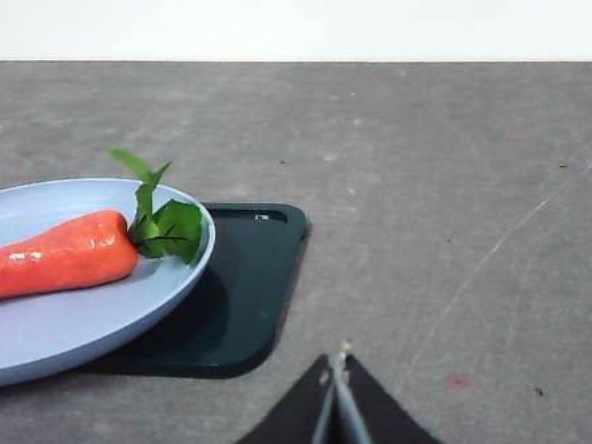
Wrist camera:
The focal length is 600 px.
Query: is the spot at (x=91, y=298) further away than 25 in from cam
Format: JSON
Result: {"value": false}
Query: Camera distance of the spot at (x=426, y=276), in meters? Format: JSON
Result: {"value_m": 0.360}
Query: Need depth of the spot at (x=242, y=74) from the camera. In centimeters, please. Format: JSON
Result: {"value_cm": 71.6}
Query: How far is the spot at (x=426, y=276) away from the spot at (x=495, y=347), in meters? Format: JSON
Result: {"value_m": 0.069}
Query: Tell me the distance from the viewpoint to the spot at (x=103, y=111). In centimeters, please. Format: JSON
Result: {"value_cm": 62.9}
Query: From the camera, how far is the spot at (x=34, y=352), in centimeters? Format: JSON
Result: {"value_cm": 30.9}
